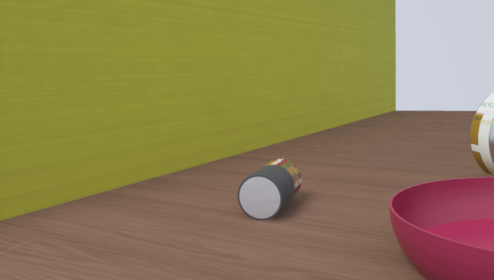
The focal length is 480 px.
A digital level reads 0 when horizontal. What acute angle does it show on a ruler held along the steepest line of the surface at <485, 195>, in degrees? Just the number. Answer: 75
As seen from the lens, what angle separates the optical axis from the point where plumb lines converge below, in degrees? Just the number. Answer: 82
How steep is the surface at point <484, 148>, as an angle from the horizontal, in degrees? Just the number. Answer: 79
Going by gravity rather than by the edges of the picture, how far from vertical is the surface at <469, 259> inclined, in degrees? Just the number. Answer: 8
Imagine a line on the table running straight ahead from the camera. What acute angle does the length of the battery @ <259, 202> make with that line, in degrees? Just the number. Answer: 19
